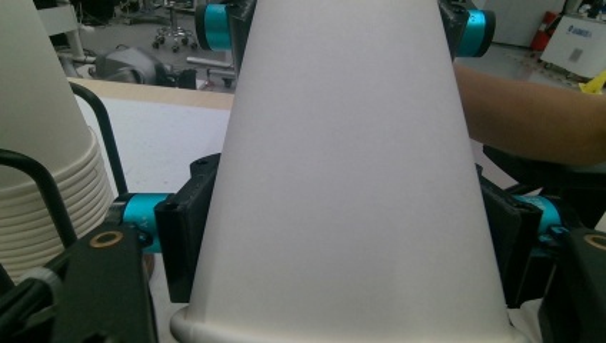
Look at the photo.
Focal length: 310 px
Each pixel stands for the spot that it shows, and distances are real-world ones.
Operator: If I drew a straight line from pixel (x=163, y=25) to pixel (x=470, y=197), how long would it be?
Robot: ~3881 mm
Operator: I'd like the distance from the camera to pixel (x=150, y=62).
Robot: ~1724 mm
Operator: Give a pixel on any cup, and its distance along the optical axis in millimeters.
Robot: (x=343, y=177), 66 mm
